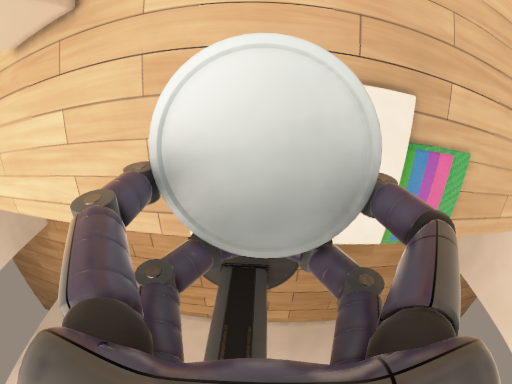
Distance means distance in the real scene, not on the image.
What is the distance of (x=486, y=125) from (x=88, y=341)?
68.2 cm

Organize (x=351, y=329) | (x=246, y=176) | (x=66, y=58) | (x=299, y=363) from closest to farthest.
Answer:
(x=299, y=363)
(x=351, y=329)
(x=246, y=176)
(x=66, y=58)

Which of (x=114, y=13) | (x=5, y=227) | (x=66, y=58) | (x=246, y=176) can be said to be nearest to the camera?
(x=246, y=176)

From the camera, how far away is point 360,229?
17.80 inches

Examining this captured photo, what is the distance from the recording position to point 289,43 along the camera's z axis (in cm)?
8.3

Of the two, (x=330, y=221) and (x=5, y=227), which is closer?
(x=330, y=221)

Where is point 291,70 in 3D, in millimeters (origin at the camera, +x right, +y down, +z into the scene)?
(15, -51, 90)

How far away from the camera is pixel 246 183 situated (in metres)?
0.113

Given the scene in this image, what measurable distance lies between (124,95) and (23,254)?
2987mm

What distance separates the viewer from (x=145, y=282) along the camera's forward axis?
9.9cm

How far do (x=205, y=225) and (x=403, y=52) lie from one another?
0.441 metres

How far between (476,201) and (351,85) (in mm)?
655

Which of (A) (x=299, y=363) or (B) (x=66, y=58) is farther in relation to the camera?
(B) (x=66, y=58)

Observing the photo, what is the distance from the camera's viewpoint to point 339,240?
0.467 meters

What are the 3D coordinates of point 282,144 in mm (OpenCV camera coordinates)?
(12, -21, 104)

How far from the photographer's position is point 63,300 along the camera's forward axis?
0.038 metres

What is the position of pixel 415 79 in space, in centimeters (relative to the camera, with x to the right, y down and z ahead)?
(29.7, -20.9, 33.4)

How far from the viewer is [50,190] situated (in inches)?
18.31

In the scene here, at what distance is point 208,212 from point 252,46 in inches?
3.28

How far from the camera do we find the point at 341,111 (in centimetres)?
9.5

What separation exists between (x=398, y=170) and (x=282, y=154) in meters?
0.385

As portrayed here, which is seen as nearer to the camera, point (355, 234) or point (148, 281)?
point (148, 281)

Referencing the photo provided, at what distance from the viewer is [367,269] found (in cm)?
11.1
